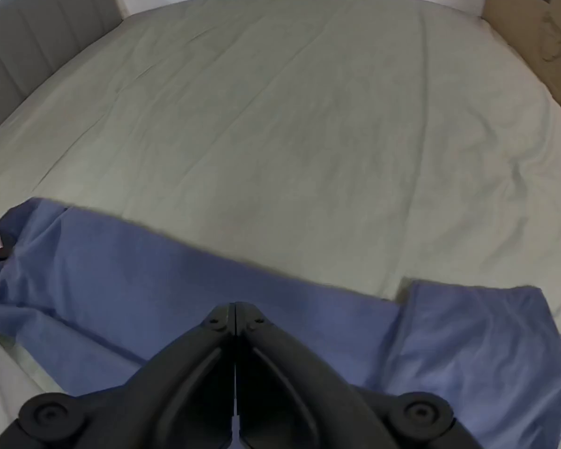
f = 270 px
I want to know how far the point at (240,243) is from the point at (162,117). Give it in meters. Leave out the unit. 0.233
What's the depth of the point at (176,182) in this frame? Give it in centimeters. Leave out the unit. 26.6
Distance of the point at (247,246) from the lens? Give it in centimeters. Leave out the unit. 22.6
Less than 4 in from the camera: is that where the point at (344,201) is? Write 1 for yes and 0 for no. 0
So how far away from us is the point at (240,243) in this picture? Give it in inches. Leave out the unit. 9.0
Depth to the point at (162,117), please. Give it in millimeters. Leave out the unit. 327
